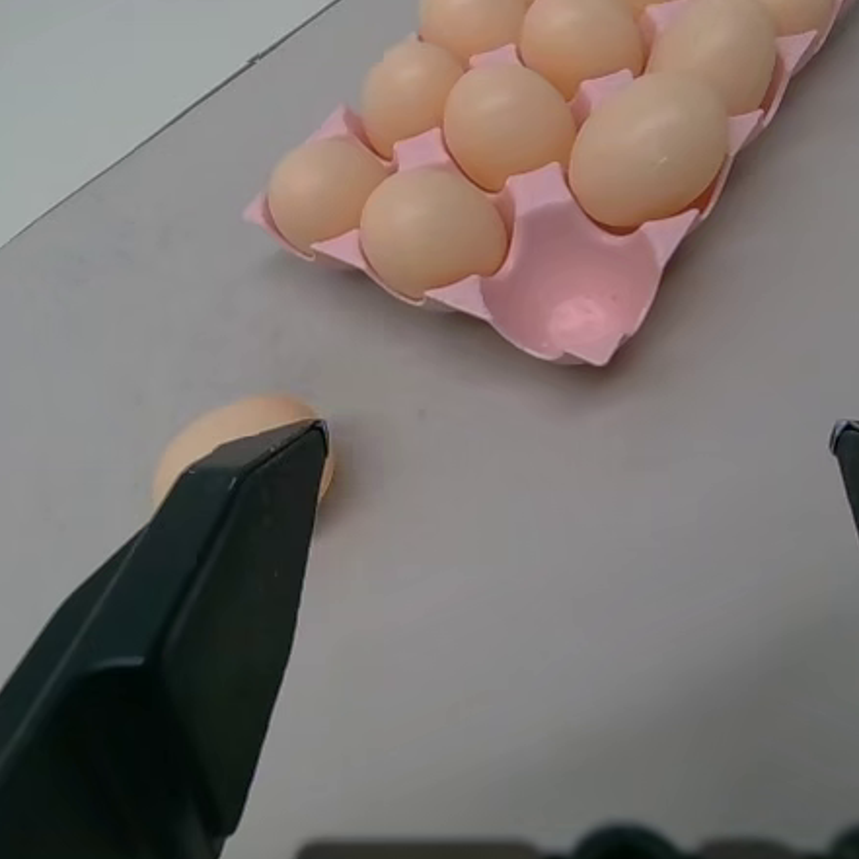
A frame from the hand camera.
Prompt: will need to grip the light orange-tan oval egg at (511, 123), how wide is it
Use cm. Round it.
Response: 4 cm

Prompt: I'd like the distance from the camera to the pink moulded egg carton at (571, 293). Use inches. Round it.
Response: 9 in

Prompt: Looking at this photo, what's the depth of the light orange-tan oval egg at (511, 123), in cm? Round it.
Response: 23 cm

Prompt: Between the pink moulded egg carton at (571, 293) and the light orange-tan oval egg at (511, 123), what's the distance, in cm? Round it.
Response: 5 cm

